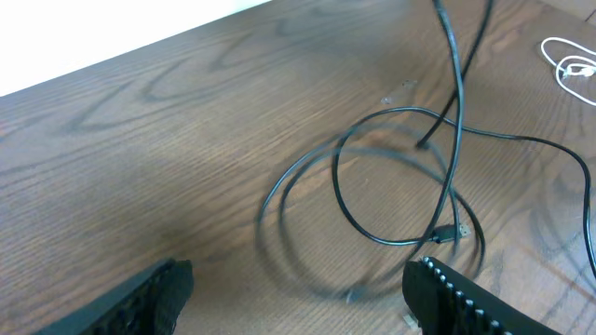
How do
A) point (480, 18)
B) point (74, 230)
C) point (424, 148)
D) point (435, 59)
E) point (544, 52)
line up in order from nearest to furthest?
point (74, 230), point (424, 148), point (435, 59), point (544, 52), point (480, 18)

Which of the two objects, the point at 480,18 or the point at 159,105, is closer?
the point at 159,105

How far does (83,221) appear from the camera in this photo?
0.30 meters

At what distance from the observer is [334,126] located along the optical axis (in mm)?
398

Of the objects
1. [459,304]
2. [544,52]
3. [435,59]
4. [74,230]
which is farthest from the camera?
[544,52]

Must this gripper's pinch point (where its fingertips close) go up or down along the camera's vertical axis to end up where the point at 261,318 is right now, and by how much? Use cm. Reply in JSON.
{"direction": "down", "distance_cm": 9.9}

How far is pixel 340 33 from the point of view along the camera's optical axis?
0.52m

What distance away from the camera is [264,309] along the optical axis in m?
0.27

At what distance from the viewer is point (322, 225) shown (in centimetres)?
31.8

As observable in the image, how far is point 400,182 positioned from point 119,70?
1.345ft

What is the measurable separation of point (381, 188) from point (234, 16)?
39.4cm

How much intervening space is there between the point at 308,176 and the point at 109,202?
21.3cm

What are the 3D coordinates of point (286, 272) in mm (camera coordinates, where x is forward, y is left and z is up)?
(288, 14, -100)

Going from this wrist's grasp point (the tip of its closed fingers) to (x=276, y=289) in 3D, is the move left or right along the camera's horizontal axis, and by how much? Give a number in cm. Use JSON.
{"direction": "left", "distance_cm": 2.2}

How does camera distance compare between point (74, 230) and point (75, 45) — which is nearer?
point (74, 230)

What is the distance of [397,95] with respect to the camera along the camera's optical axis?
44.3 cm

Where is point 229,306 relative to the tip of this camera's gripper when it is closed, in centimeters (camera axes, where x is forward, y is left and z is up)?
(17.2, 6.2, -9.0)

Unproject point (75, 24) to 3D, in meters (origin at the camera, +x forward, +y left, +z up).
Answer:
(0.377, 0.283, 0.180)

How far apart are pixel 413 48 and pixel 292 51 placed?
0.21 meters

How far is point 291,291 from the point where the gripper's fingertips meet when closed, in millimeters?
201

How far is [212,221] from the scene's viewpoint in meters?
0.31

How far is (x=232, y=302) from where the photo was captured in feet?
0.88

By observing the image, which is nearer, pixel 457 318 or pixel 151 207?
pixel 457 318

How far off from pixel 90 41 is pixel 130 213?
0.26m

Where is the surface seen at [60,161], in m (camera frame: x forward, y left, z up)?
(0.334, 0.268, 0.007)

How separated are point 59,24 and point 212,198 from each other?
291mm

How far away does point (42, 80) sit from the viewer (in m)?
0.39
